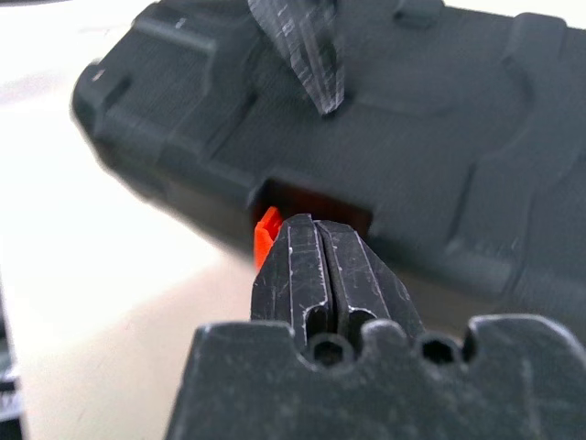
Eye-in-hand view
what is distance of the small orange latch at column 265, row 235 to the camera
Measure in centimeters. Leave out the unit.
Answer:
11.2
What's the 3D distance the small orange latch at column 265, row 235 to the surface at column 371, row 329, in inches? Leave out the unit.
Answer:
2.5
